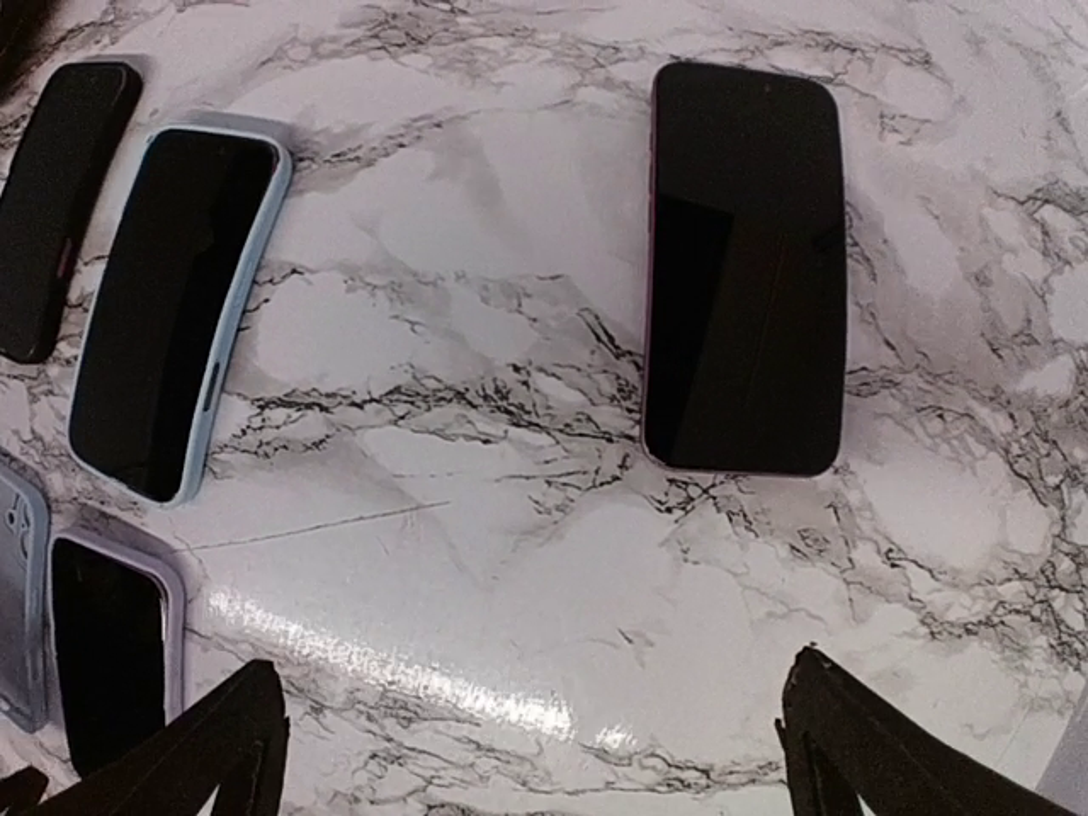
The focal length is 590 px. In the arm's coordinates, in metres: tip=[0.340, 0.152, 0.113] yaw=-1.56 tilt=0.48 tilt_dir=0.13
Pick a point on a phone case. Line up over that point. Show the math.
Phone case: pixel (24, 514)
Spot straight below the gripper: (552, 560)
Error right in the image ≈ -0.264 m
Error up in the image ≈ 0.002 m
Image right, in the arm's axes = (cos(yaw), sin(yaw)) = (cos(-1.56), sin(-1.56)) = (0.011, -1.000)
Image up, in the arm's axes = (-sin(yaw), cos(yaw)) = (1.000, 0.011)
Move = error right * image right + error up * image up = -0.264 * (0.011, -1.000) + 0.002 * (1.000, 0.011) = (-0.001, 0.264) m
New position = tip + move = (0.340, 0.152) + (-0.001, 0.264) = (0.339, 0.416) m
Distance to move = sqrt((-0.001)^2 + 0.264^2) = 0.264 m
Already lined up (within 0.02 m)? 0.264 >= 0.02, so no
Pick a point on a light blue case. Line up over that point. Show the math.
Light blue case: pixel (201, 425)
Spot straight below the gripper: (552, 560)
Error right in the image ≈ -0.131 m
Error up in the image ≈ 0.046 m
Image right, in the arm's axes = (cos(yaw), sin(yaw)) = (cos(-1.56), sin(-1.56)) = (0.011, -1.000)
Image up, in the arm's axes = (-sin(yaw), cos(yaw)) = (1.000, 0.011)
Move = error right * image right + error up * image up = -0.131 * (0.011, -1.000) + 0.046 * (1.000, 0.011) = (0.045, 0.132) m
New position = tip + move = (0.340, 0.152) + (0.045, 0.132) = (0.385, 0.284) m
Distance to move = sqrt(0.045^2 + 0.132^2) = 0.139 m
Already lined up (within 0.02 m)? 0.139 >= 0.02, so no
